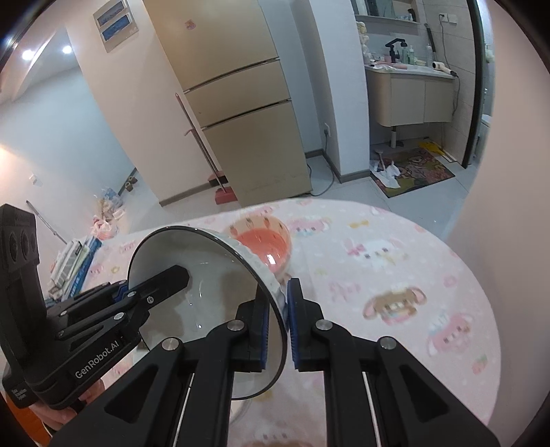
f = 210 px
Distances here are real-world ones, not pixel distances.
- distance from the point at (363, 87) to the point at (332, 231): 112.5 centimeters.
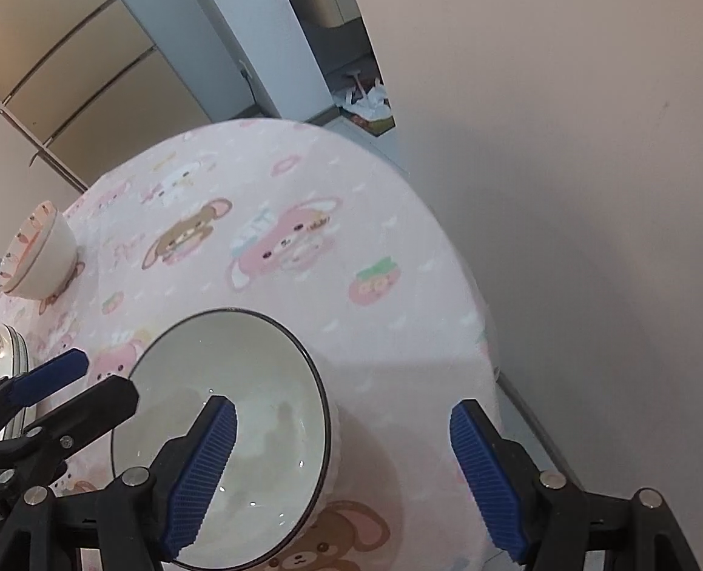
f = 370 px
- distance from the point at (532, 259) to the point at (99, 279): 46.5 centimeters.
